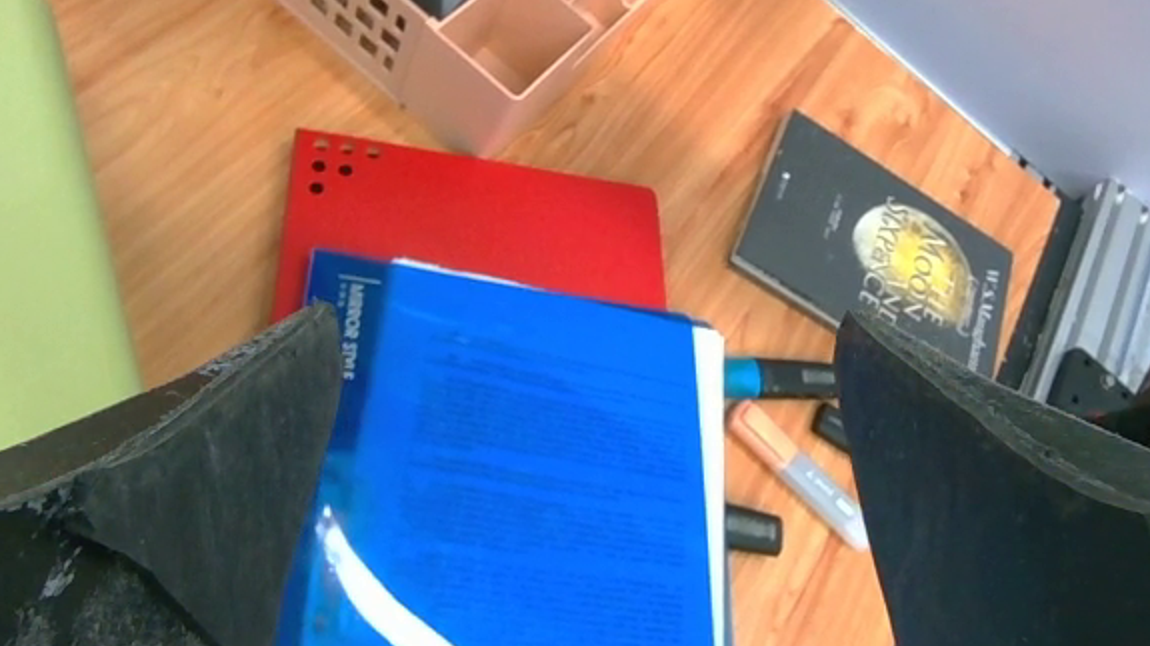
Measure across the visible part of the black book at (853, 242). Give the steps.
Actual span ~ 21.7 cm
Edges: (761, 186), (1001, 334)
Span in the image = sqrt((1001 - 761)**2 + (334 - 186)**2) = 282 px
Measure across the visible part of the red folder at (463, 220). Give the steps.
Actual span ~ 23.5 cm
Edges: (284, 225), (656, 215)
Span in the image = sqrt((656 - 284)**2 + (225 - 215)**2) = 372 px
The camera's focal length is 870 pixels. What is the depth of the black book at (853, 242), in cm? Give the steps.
Distance from the camera = focal length * actual span / span in the image = 870 * 21.7 / 282 = 66.9 cm
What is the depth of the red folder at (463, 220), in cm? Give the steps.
Distance from the camera = focal length * actual span / span in the image = 870 * 23.5 / 372 = 55.0 cm
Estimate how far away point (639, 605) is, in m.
0.457
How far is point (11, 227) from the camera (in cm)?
27.6
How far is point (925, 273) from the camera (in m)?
0.647
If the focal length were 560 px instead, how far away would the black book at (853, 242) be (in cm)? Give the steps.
Distance from the camera = focal length * actual span / span in the image = 560 * 21.7 / 282 = 43.1 cm
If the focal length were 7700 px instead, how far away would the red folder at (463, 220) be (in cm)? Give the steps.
Distance from the camera = focal length * actual span / span in the image = 7700 * 23.5 / 372 = 486.4 cm
